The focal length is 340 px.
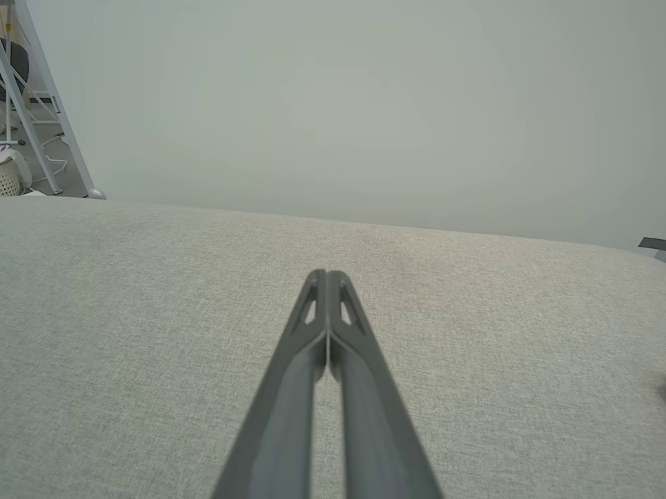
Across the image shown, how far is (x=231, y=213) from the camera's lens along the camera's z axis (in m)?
0.43

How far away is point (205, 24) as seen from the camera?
19.62 inches

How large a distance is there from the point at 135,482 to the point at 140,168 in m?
0.65

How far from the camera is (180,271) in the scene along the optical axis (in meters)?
0.32

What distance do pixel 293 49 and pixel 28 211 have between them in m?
0.43

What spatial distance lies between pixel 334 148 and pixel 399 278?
1.025 ft

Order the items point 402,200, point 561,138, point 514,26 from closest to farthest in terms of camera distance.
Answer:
point 514,26, point 561,138, point 402,200

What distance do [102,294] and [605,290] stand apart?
18.70 inches

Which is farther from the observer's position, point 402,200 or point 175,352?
point 402,200

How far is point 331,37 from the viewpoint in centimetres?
47.3

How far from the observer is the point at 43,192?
1.19 m

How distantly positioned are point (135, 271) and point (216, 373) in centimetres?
15.6

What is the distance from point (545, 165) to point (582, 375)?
360 millimetres

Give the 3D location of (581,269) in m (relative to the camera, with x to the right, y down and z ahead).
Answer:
(0.261, 0.021, 0.367)

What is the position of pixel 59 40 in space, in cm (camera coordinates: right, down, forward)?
(-49.0, -37.6, 56.2)

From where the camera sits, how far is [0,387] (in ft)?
0.72

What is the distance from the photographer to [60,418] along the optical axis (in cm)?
20.4

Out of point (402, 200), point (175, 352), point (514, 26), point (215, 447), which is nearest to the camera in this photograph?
point (215, 447)

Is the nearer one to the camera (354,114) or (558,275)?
(558,275)

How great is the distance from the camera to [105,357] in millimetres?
240

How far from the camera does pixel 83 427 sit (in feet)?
0.66

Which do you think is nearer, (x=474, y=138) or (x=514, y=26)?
(x=514, y=26)

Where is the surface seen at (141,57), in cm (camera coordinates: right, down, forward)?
(-32.3, -32.5, 54.8)
